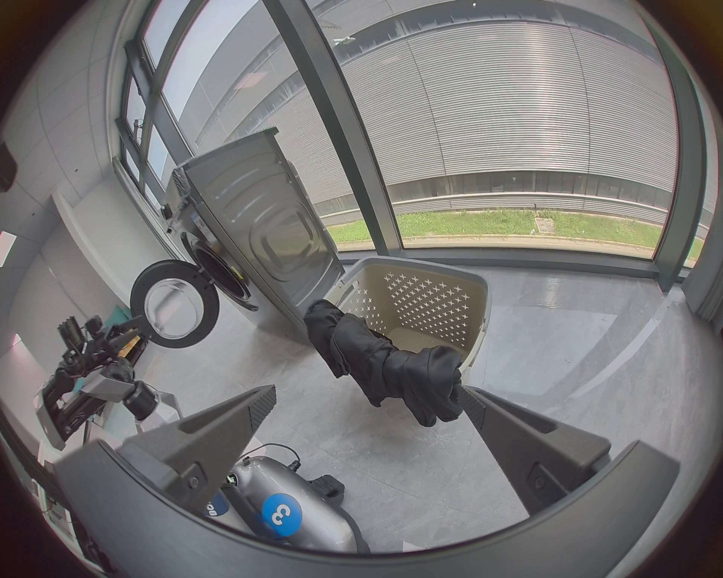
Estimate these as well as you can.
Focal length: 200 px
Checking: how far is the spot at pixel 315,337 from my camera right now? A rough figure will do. Close to 44cm.
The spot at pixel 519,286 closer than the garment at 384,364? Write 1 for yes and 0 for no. 0
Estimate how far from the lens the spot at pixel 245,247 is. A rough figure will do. Estimated at 53cm.
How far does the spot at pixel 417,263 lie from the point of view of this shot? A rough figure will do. It's roughly 47cm from the lens.
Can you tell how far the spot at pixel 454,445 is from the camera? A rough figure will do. Around 42cm.
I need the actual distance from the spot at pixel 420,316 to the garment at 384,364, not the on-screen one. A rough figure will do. Somewhere around 32cm.
